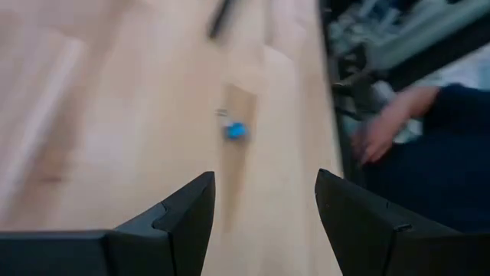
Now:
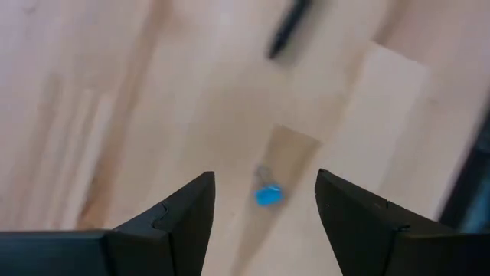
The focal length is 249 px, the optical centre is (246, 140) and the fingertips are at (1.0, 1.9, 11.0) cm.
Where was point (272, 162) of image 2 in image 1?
[228, 106]
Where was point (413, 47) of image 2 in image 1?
[285, 50]
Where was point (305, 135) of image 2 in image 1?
[246, 91]
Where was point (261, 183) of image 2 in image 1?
[225, 121]
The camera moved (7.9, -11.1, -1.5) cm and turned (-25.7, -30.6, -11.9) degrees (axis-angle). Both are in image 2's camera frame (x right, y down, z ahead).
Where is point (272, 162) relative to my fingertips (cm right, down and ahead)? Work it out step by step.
In image 1: (228, 106)
Lens distortion: small
Corrected for the turn = (228, 106) rotated by (25.7, 30.6, 11.9) degrees = (409, -29)
Parallax in y = -29 - 162 = -191 px
Pixels from centre = -29 - 140 = -169 px
Depth = (focal length × move down - pixels from centre × move ahead) / parallax = (249 × (-11.1) - (-169) × (-1.5)) / (-191) = (-2763.9 - 253.5) / (-191) = -3017.4 / (-191) = 15.8 cm
Right of the camera = (x - centre x) × depth / focal length = (272 - 246) × 15.8 / 249 = 1.6 cm
Down from the camera = (y - centre y) × depth / focal length = (162 - 140) × 15.8 / 249 = 1.4 cm
From the fingertips = (right, down, depth) - fingertips = (1.6, 1.4, 15.8) - (1.0, 1.9, 11.0) = (0.6, -0.5, 4.8) cm
Between the fingers? no
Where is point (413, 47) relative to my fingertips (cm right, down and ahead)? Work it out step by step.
In image 1: (285, 50)
Lens distortion: small
Corrected for the turn = (285, 50) rotated by (25.7, 30.6, 11.9) degrees = (571, -155)
Parallax in y = -155 - 47 = -202 px
Pixels from centre = -155 - 140 = -295 px
Depth = (focal length × move down - pixels from centre × move ahead) / parallax = (249 × (-11.1) - (-295) × (-1.5)) / (-202) = (-2763.9 - 442.5) / (-202) = -3206.4 / (-202) = 15.9 cm
Right of the camera = (x - centre x) × depth / focal length = (413 - 246) × 15.9 / 249 = 10.7 cm
Down from the camera = (y - centre y) × depth / focal length = (47 - 140) × 15.9 / 249 = -5.9 cm
From the fingertips = (right, down, depth) - fingertips = (10.7, -5.9, 15.9) - (1.0, 1.9, 11.0) = (9.7, -7.8, 4.9) cm
Between the fingers? no
